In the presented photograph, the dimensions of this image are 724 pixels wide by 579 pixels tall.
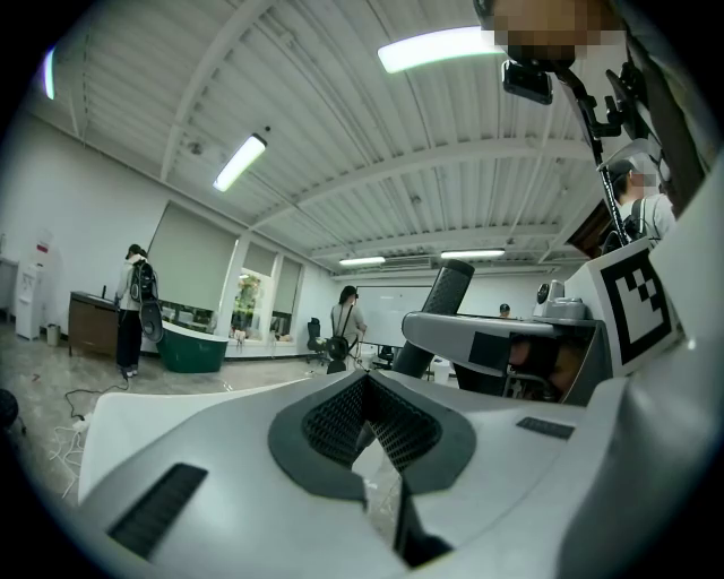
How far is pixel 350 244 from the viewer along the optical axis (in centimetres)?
389.7

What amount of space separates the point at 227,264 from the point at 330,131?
3.08 metres

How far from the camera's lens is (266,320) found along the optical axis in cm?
358.0

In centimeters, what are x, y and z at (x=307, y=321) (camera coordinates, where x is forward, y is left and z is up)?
(462.3, 159.5, -95.5)

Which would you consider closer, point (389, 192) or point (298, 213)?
point (389, 192)

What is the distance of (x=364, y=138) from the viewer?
1.44 meters

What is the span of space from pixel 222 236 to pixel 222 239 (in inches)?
1.87

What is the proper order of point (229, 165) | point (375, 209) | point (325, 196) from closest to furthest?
point (229, 165) < point (325, 196) < point (375, 209)

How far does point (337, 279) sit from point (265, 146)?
4.30 meters

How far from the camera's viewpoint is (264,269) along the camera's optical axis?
3653 millimetres

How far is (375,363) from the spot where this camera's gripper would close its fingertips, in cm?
419.4

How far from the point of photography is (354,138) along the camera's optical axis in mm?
1441

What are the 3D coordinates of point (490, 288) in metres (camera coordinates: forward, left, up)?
(3.665, -3.117, -0.027)

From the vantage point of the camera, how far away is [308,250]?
14.462ft

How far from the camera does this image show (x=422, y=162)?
1.48 metres

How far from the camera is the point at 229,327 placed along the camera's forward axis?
2.85 metres

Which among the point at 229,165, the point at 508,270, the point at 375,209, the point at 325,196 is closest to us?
the point at 229,165

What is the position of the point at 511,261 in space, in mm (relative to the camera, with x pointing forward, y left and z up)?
(3423, -3642, 644)

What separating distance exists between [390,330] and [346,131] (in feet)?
8.25

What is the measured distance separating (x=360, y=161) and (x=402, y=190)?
0.70 m

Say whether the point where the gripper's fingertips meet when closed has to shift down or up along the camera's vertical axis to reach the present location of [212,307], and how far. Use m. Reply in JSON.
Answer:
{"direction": "down", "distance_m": 0.318}

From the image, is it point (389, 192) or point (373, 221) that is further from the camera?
point (373, 221)

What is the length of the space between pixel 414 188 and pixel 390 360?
3482 millimetres

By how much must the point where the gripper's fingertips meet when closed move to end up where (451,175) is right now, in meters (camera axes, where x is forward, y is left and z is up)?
(1.645, -1.077, 1.440)

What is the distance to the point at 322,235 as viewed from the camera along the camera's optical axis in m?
3.65

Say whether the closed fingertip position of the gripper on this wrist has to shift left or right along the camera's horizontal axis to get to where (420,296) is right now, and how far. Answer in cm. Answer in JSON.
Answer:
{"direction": "right", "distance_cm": 78.8}

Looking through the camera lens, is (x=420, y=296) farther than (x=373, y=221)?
No
